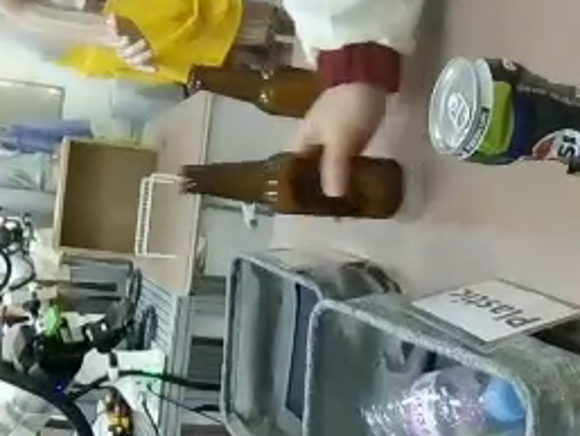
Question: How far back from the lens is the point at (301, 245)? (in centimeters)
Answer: 102.5 centimeters from the camera.

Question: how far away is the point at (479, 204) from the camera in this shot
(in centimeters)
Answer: Looks like 64.5 centimeters.

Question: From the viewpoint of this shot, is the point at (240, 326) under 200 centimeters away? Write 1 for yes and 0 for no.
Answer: 1

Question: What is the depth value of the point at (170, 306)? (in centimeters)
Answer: Somewhere near 248.0 centimeters.

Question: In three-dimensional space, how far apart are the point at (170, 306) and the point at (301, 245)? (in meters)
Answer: They're about 1.521 meters apart.

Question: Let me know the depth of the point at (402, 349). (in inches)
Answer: Its depth is about 26.2 inches.

